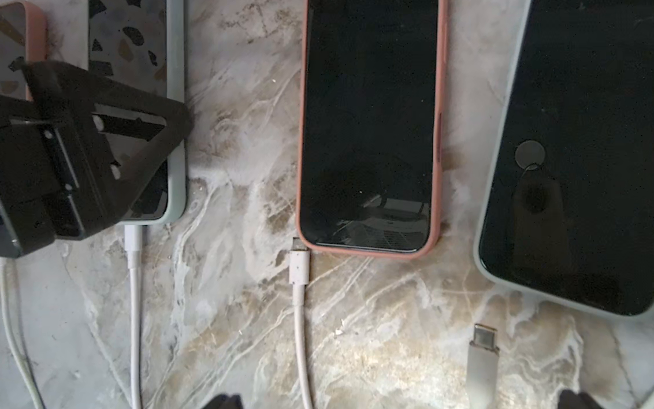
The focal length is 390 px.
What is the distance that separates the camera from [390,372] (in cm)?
18.9

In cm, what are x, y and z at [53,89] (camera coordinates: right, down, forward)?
(-10.6, -4.4, 18.0)

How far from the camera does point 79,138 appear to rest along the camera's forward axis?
0.182m

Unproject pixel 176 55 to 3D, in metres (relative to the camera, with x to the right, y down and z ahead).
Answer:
(-0.085, -0.083, 0.250)

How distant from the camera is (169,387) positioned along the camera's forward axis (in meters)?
0.258

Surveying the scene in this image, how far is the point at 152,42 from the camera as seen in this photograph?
25.4 cm

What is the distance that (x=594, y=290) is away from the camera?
0.447 ft

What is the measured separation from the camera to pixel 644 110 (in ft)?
0.415

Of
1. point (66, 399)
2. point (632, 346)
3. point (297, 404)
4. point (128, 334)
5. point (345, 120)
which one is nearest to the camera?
point (632, 346)

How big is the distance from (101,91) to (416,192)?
0.146m

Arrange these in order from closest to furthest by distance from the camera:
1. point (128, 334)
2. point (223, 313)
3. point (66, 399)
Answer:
1. point (223, 313)
2. point (128, 334)
3. point (66, 399)

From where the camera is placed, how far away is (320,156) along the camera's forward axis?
0.198 metres

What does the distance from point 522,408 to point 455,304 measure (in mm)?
49

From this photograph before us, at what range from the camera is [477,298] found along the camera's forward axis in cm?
16.8

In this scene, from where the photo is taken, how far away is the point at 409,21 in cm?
17.5

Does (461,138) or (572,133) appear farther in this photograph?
(461,138)

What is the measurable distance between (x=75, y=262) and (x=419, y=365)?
24.2cm

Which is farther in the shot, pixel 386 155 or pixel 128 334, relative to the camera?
pixel 128 334

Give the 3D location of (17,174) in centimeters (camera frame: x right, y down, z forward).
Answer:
(-11.4, -1.1, 17.4)

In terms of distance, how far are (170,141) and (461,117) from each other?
156mm

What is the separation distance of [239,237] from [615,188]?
0.190 meters

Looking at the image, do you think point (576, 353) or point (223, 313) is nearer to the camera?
point (576, 353)

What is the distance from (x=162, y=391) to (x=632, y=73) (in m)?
0.292
